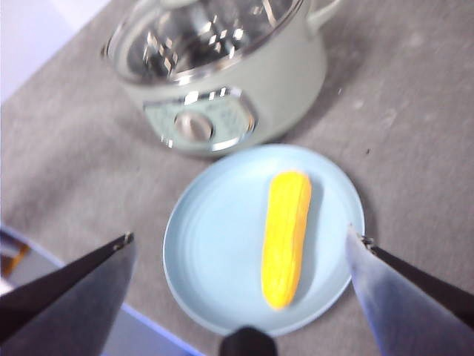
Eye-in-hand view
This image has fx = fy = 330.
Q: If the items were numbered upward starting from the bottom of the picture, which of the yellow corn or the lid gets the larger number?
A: the lid
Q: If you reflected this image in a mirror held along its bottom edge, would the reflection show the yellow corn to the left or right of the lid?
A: right
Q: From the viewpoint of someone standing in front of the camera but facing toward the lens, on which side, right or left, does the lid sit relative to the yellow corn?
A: right
